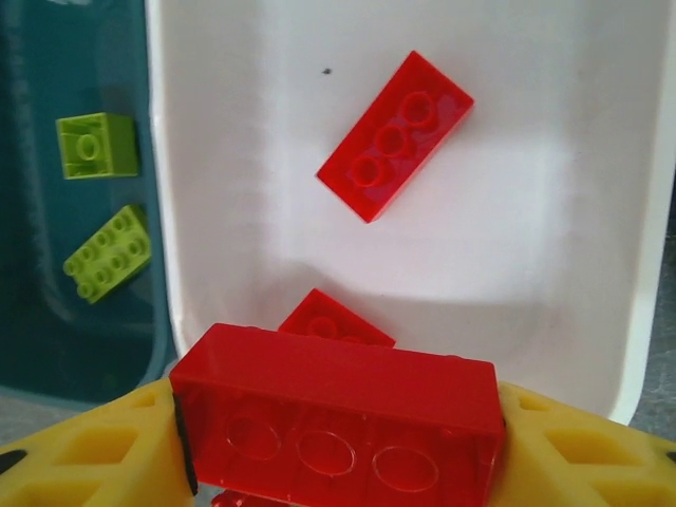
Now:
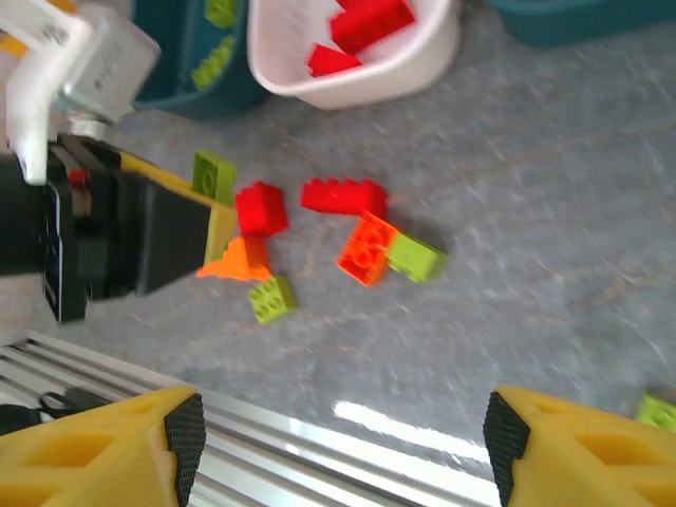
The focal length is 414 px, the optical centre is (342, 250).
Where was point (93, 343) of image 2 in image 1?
out of view
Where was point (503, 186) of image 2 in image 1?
out of view
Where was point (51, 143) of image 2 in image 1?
out of view
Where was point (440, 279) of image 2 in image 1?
out of view
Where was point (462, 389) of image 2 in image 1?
out of view
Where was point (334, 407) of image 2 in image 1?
out of view
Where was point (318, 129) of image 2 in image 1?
hidden
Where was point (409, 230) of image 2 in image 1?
out of view
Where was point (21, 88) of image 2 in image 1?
out of view
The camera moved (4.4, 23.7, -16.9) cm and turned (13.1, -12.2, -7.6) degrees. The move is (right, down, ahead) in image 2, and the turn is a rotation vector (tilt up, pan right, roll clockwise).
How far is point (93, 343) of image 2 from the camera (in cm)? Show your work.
In image 1: out of view, so can't triangulate
Depth ≈ 51.2 cm
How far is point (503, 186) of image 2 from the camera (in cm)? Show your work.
In image 1: out of view, so can't triangulate
Depth ≈ 28.4 cm
